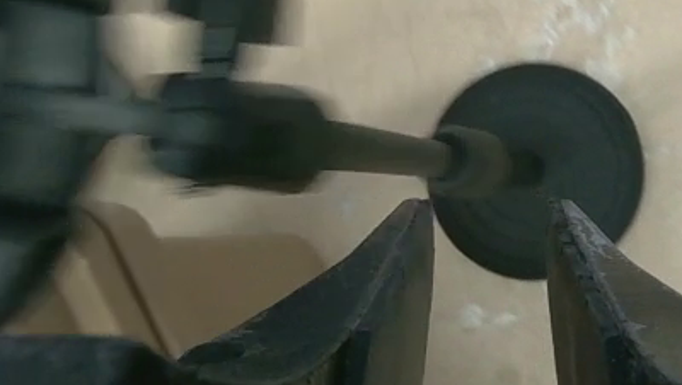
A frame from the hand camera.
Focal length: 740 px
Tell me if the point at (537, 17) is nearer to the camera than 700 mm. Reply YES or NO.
YES.
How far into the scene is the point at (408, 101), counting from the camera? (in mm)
400 mm or so.
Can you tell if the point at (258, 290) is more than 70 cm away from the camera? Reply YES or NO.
NO.
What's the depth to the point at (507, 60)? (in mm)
I'd estimate 377 mm.
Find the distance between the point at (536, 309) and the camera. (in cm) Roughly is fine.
I'd estimate 37 cm.
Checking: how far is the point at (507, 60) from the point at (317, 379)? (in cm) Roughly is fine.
Best guess: 33 cm.
